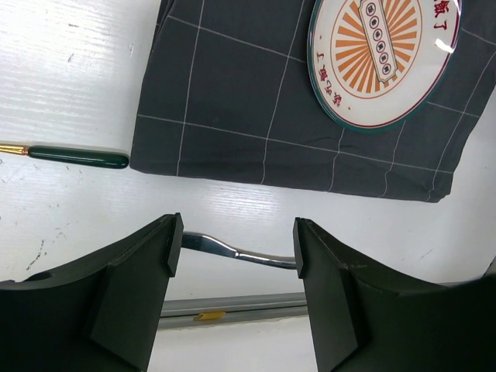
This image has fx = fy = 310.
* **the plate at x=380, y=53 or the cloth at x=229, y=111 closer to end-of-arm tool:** cloth
